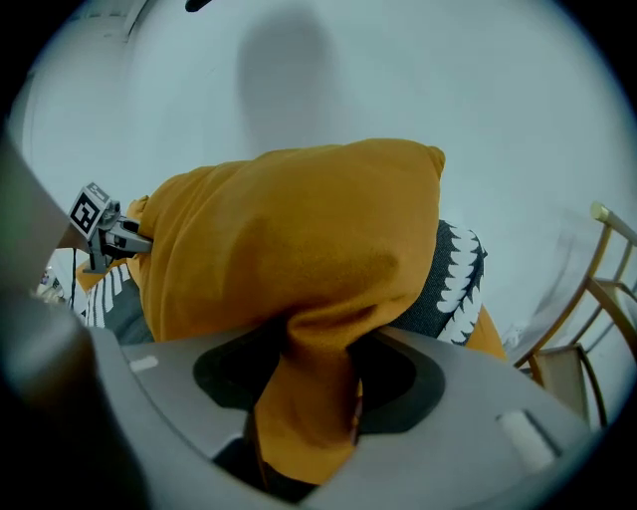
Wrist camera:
Euclidean distance the surface at (285,118) to the surface at (443,309)	40 centimetres
camera distance difference the surface at (193,143) vs the surface at (408,126)	15 centimetres
the surface at (443,309) depth	17 centimetres
extra depth of the surface at (315,143) over the surface at (413,130)	6 centimetres
distance the surface at (315,143) to the surface at (408,126)	15 centimetres
the surface at (285,118) observed depth	21 centimetres
